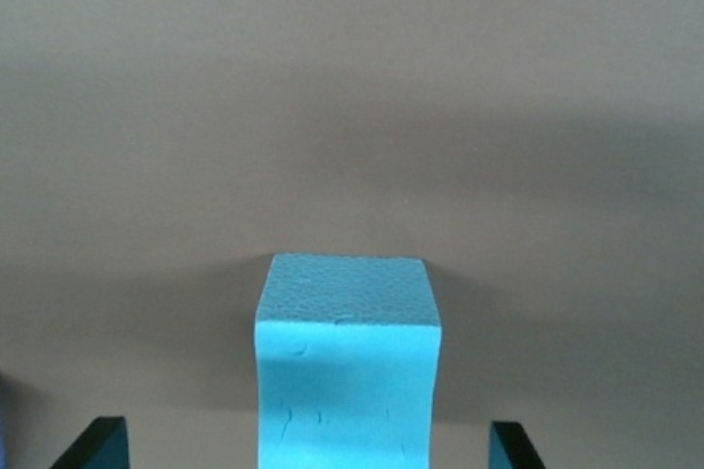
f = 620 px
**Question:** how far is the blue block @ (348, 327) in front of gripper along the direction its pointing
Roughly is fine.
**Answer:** 0.03 meters

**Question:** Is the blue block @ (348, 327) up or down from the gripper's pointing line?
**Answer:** up

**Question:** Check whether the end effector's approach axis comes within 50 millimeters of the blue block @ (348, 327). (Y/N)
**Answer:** Y

